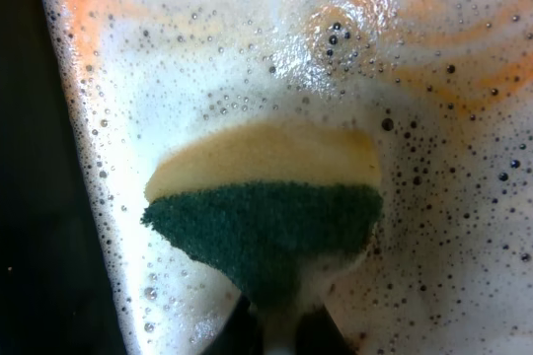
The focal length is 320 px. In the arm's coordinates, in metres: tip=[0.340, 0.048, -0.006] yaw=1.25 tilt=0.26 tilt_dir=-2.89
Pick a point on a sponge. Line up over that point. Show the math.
Sponge: pixel (263, 201)
Where the gripper would land: (277, 293)
Gap right in the picture ≈ -0.001 m
Gap up in the picture ≈ 0.034 m
Picture right, in the arm's axes = (cos(yaw), sin(yaw)) = (cos(1.25), sin(1.25)) = (0.315, 0.949)
Picture up, in the arm's axes = (-sin(yaw), cos(yaw)) = (-0.949, 0.315)
Move = gap right * picture right + gap up * picture up = -0.001 * (0.315, 0.949) + 0.034 * (-0.949, 0.315) = (-0.033, 0.010) m
Goal = tip + move = (0.340, 0.048) + (-0.033, 0.010) = (0.307, 0.058) m
Length of the move = sqrt((-0.033)^2 + 0.010^2) = 0.034 m
Lined up already (within 0.02 m)? 0.034 >= 0.02, so no
